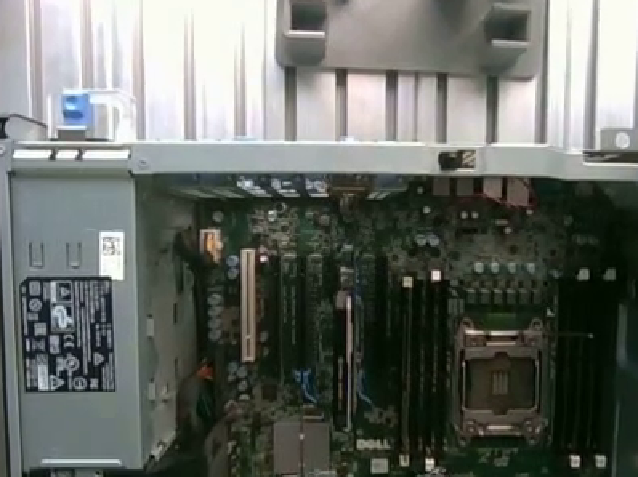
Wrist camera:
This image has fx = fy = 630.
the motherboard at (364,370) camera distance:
49 centimeters
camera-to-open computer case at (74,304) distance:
35 centimeters
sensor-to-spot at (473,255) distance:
49 centimeters
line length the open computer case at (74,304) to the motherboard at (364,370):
23 centimeters
